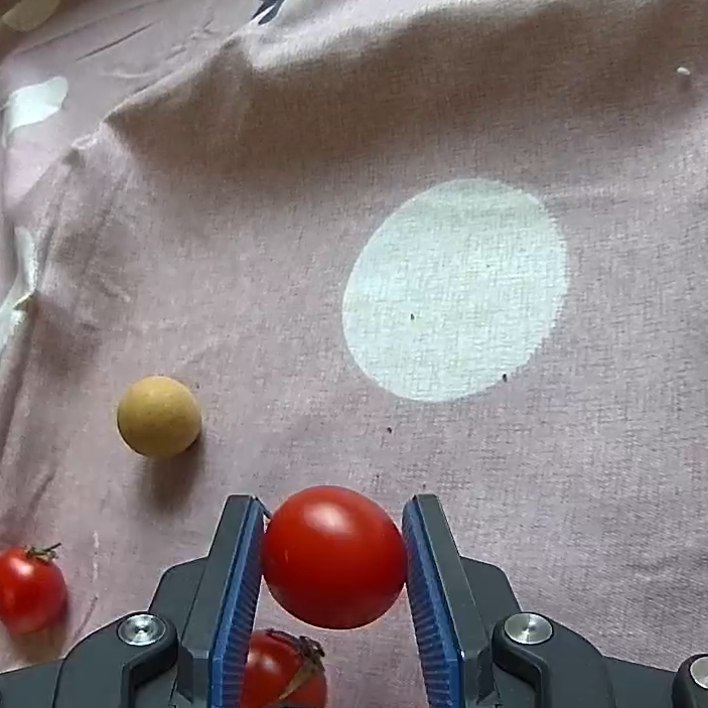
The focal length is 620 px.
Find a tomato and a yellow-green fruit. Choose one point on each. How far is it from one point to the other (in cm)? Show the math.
Tomato: at (333, 552), depth: about 11.6 cm
Yellow-green fruit: at (160, 416), depth: about 18.3 cm
Gap across the image: about 5.6 cm
Depth gap = 18.3 - 11.6 = 6.7 cm
Distance = sqrt(gap across the image^2 + depth gap^2) = sqrt(5.6^2 + 6.7^2) = 8.7 cm
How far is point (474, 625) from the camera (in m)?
0.081
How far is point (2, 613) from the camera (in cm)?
17.9
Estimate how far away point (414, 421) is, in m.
0.165
